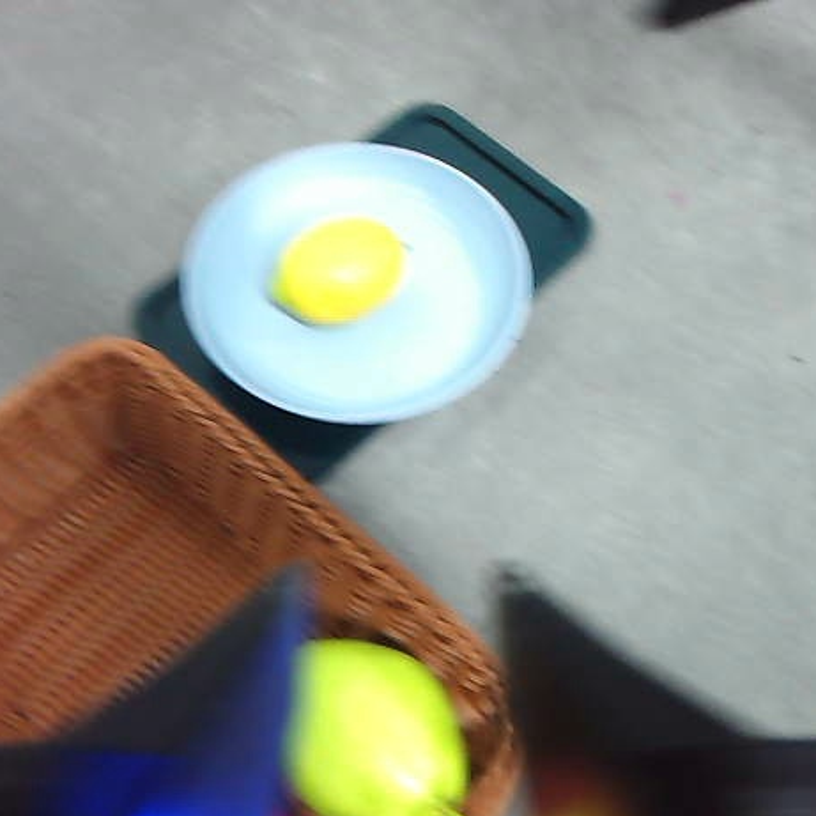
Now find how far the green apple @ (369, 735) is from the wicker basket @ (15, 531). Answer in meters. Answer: 0.228 meters.
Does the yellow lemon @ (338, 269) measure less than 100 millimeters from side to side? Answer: Yes.
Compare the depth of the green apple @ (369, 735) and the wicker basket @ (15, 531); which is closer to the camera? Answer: The green apple.
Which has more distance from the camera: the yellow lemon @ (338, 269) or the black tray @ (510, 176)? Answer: The black tray.
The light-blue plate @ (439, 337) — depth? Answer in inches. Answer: 18.9 inches.
